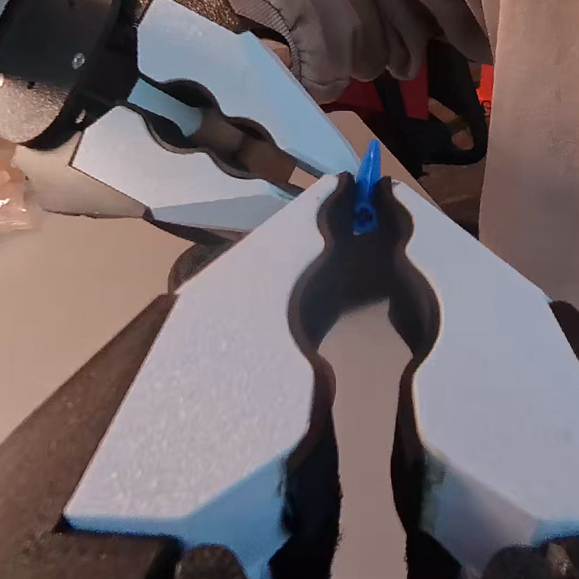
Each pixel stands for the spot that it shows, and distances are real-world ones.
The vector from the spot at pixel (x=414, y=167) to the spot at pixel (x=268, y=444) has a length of 47 in.
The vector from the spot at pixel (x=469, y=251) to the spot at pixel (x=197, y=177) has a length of 4 in.
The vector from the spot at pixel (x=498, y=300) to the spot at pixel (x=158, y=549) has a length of 2 in.
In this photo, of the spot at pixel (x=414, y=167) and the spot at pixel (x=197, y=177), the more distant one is the spot at pixel (x=414, y=167).
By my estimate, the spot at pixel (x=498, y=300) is 4 in from the camera.
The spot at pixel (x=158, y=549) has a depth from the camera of 3 in.
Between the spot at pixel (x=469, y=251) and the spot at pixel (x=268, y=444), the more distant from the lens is the spot at pixel (x=469, y=251).
